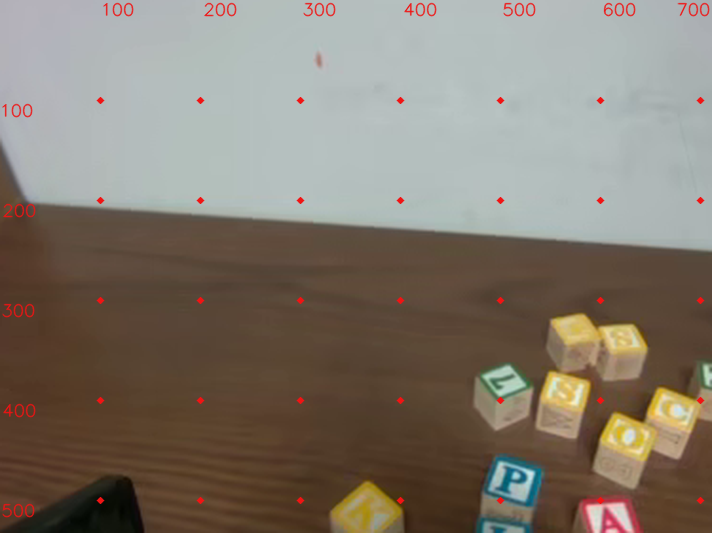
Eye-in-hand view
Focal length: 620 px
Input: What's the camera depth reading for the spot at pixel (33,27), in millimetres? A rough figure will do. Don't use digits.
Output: six hundred thirteen millimetres
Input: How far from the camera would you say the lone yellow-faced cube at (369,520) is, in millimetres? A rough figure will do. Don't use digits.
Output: three hundred thirty-six millimetres
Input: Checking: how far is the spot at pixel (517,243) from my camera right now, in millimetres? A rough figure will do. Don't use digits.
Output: six hundred three millimetres
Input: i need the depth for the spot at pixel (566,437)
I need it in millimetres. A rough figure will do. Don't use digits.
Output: four hundred three millimetres
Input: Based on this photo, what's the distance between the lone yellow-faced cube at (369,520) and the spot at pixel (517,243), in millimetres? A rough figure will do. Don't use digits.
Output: three hundred forty-eight millimetres
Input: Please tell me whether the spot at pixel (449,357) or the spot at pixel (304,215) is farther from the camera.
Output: the spot at pixel (304,215)
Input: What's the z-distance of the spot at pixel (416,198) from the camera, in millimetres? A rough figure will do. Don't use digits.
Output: six hundred nineteen millimetres
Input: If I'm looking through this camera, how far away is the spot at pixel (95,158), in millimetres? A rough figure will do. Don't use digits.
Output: six hundred seventy-nine millimetres
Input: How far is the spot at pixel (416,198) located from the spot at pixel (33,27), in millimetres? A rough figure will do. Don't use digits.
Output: three hundred eighty-three millimetres
